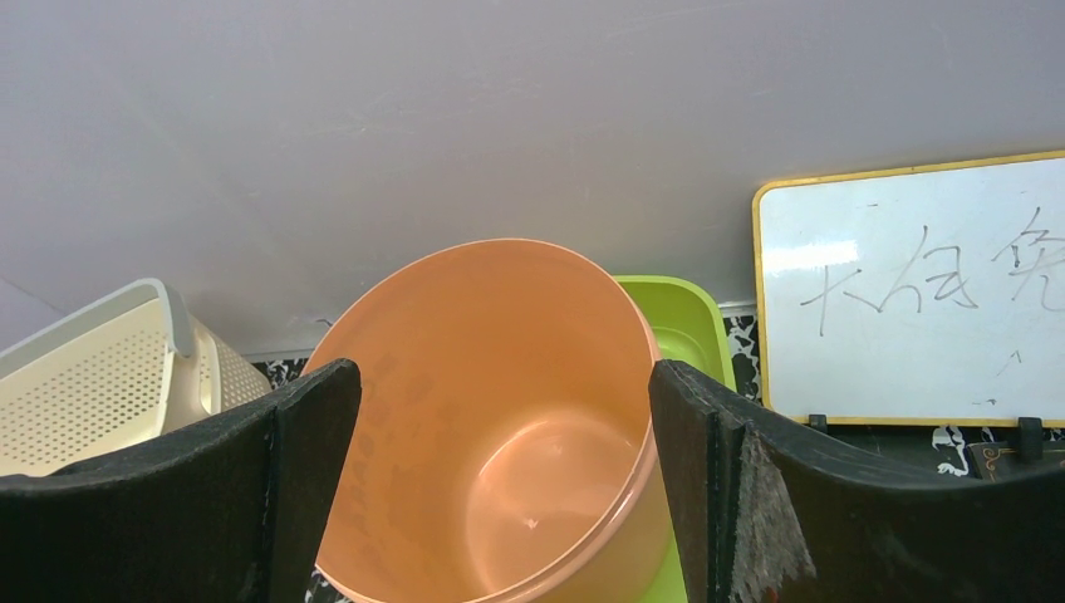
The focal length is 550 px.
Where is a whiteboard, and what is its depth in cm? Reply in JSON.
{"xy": [911, 256], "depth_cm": 44.4}
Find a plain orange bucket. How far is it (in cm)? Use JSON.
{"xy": [500, 508], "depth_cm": 51.4}
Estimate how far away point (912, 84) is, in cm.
39.4
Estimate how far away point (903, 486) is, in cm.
5.9
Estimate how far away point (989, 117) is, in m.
0.41
